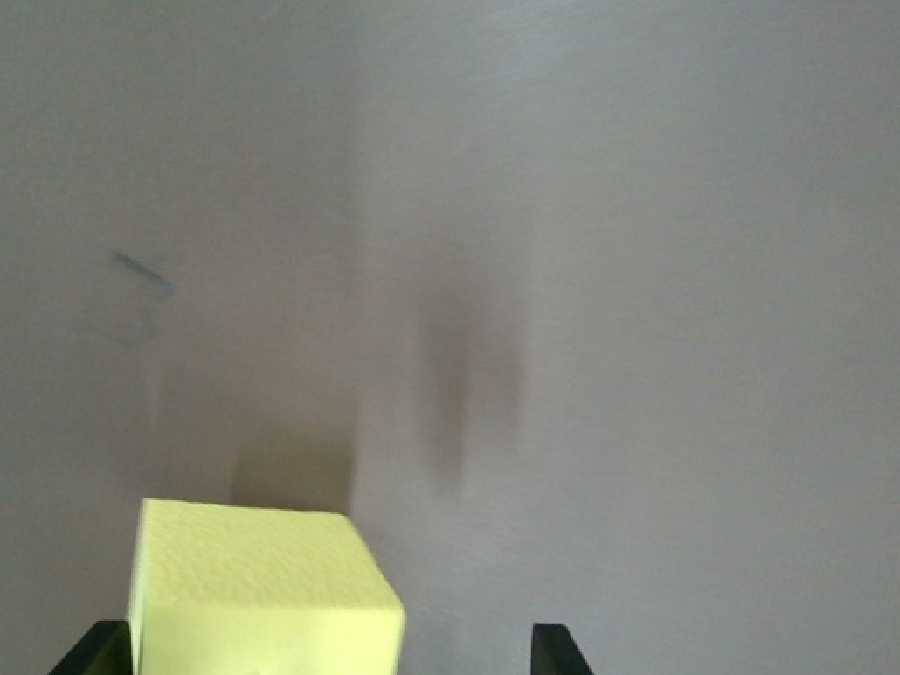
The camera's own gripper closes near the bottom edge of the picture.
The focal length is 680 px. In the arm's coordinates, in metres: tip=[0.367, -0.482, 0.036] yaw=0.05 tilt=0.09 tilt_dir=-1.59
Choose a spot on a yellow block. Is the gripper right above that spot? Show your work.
Yellow block: at (266, 616)
Where the gripper would land: (331, 662)
Gap right in the image ≈ -0.012 m
Gap up in the image ≈ 0.024 m
Image right, in the arm's axes = (cos(yaw), sin(yaw)) = (cos(0.05), sin(0.05)) = (0.999, 0.050)
Image up, in the arm's axes = (-sin(yaw), cos(yaw)) = (-0.050, 0.999)
Move = gap right × image right + gap up × image up = -0.012 × (0.999, 0.050) + 0.024 × (-0.050, 0.999) = (-0.013, 0.023) m
Goal = tip + move = (0.367, -0.482) + (-0.013, 0.023) = (0.354, -0.459) m
Distance to move = √((-0.013)² + 0.023²) = 0.026 m
Lined up (within 0.02 m)? 0.026 ≥ 0.02, so no
